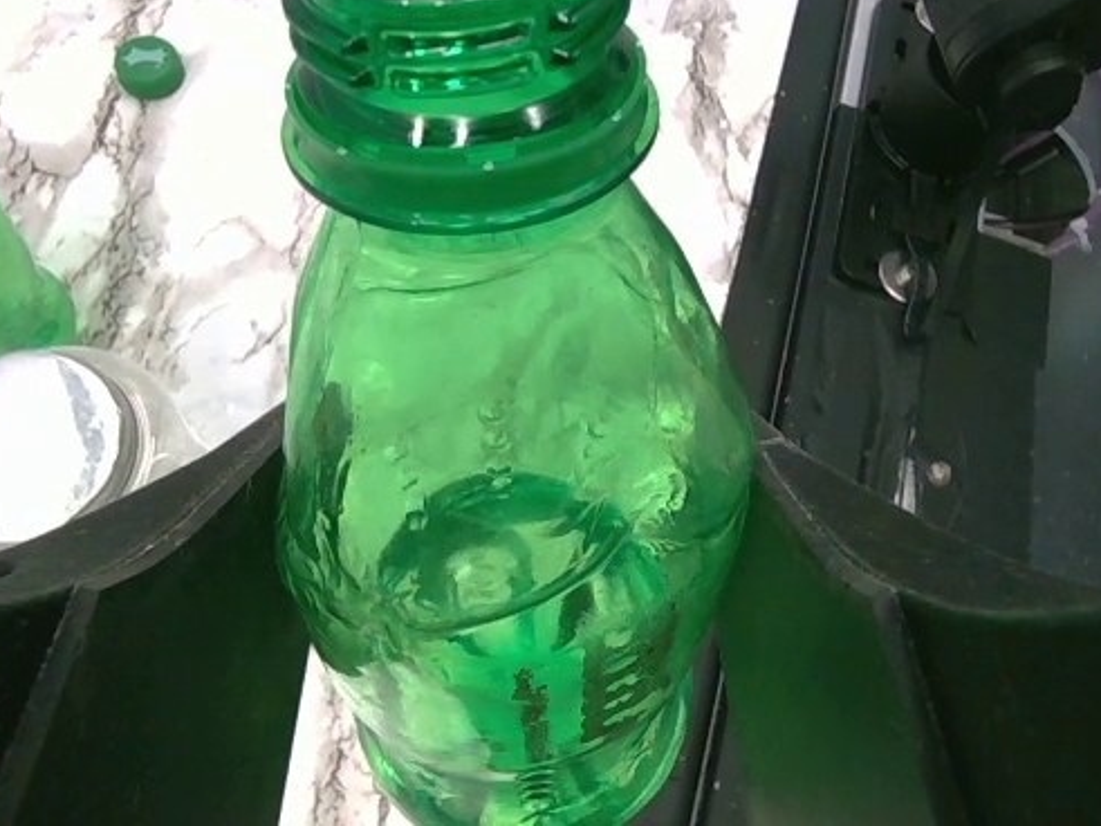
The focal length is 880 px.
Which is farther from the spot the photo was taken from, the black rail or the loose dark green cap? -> the black rail
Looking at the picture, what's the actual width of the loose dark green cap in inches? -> 1.2 in
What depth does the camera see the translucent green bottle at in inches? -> 3.3 in
